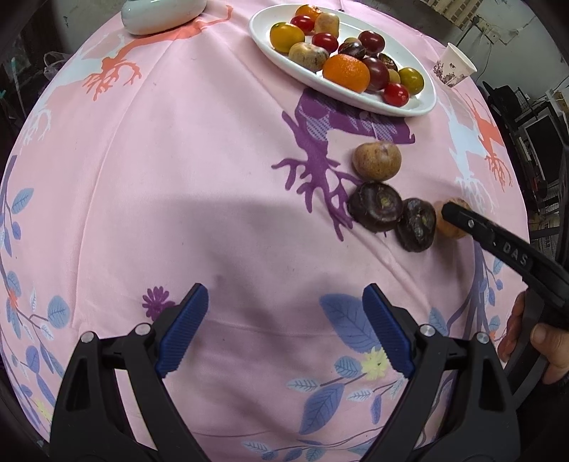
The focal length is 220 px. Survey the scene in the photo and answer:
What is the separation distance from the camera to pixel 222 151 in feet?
0.52

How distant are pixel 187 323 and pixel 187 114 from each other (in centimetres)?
16.4

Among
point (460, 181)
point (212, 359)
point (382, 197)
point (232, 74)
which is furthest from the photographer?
point (460, 181)

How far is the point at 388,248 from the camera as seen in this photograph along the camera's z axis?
0.549ft

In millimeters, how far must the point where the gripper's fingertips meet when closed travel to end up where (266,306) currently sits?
26

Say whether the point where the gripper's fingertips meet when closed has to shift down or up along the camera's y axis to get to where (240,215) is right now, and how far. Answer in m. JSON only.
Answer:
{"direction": "up", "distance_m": 0.042}

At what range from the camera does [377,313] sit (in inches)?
3.71

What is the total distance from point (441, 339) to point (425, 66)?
460 mm

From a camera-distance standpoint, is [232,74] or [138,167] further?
[232,74]

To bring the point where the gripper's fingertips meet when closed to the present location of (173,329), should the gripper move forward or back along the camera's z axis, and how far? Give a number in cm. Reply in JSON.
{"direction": "back", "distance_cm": 5.8}

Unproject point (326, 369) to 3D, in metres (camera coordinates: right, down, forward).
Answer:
(0.031, 0.108, 0.137)

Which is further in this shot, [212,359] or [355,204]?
[355,204]

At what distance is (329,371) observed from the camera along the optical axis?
0.448 ft

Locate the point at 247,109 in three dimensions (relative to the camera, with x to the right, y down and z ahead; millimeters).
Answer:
(-32, -101, 168)

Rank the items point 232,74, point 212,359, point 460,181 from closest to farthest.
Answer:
1. point 212,359
2. point 232,74
3. point 460,181

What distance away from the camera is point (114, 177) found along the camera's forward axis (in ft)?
0.44

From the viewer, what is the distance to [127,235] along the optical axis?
0.13 meters

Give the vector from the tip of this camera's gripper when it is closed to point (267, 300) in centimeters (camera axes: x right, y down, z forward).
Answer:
(-1.1, 1.6, 1.2)

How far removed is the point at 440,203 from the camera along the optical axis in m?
0.18

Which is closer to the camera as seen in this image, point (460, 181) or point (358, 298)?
point (358, 298)

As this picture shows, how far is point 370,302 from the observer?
0.348 feet

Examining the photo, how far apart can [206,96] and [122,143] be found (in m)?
0.09

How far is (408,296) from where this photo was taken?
0.16m

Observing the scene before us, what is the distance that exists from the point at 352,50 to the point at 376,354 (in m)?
0.29

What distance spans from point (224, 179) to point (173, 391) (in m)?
0.17

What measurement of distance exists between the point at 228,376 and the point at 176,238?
0.10 m

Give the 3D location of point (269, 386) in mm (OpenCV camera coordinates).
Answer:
(-11, 115, 126)
